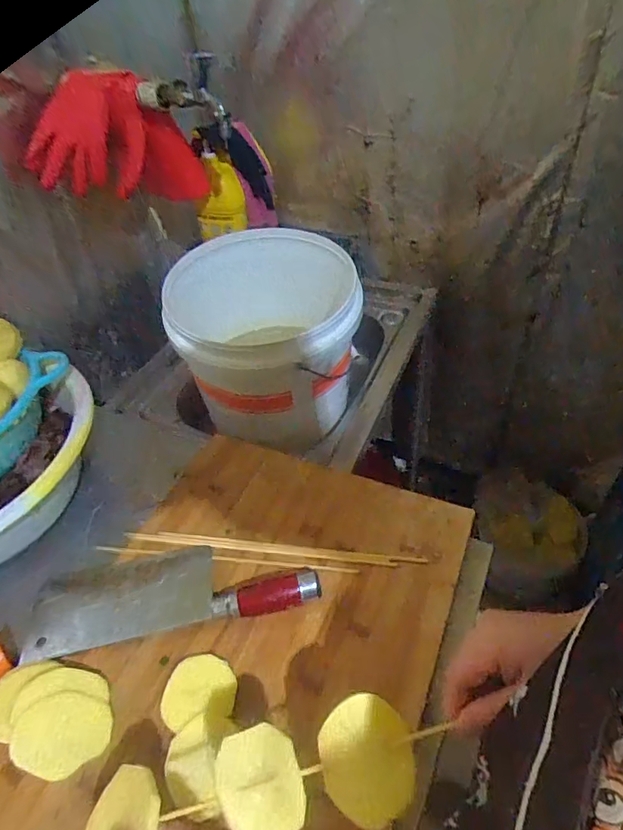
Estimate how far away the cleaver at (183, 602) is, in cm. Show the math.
Edges: (26, 638), (319, 577)
Real size ≈ 31.5 cm
Size in the image = √((319 − 26)² + (638 − 577)²) = 299 px
Focal length ≈ 500 px
Distance from the camera = focal length × real size / size in the image = 500 × 31.5 / 299 = 52.7 cm
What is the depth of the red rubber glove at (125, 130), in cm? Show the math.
Edges: (25, 167), (203, 168)
Real size ≈ 33.5 cm
Size in the image = √((203 − 25)² + (168 − 167)²) = 178 px
Distance from the camera = focal length × real size / size in the image = 500 × 33.5 / 178 = 94.1 cm
